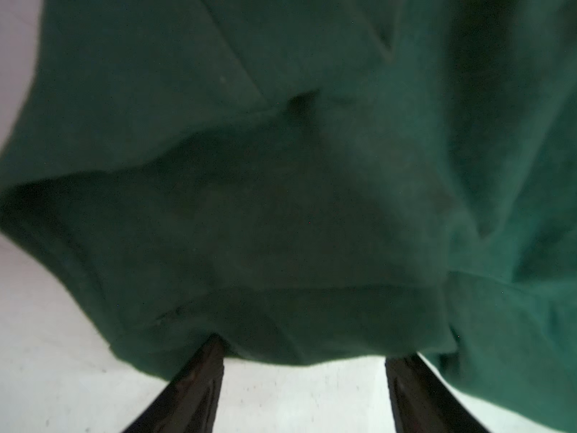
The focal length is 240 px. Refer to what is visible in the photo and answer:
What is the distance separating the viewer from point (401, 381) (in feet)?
0.26

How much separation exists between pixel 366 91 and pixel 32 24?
99mm

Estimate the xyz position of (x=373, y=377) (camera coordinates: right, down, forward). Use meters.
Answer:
(0.039, 0.068, 0.109)

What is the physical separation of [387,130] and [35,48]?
10.6 cm

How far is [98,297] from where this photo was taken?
0.09 meters

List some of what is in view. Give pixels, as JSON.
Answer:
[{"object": "hem", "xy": [290, 337]}]

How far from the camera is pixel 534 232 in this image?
7.4cm

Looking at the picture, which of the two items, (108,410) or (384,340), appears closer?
(384,340)

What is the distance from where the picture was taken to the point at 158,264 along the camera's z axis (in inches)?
3.58

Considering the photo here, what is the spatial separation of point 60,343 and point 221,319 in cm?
6.9

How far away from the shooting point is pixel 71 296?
0.298 feet

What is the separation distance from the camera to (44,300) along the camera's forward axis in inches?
3.85

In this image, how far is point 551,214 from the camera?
0.232 ft

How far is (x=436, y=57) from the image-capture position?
0.202 ft

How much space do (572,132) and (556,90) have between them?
0.01 meters

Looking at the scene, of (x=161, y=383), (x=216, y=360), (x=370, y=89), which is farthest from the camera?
(x=161, y=383)

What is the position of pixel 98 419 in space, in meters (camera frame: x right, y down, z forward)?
(-0.083, 0.083, 0.112)

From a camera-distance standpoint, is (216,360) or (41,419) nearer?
(216,360)
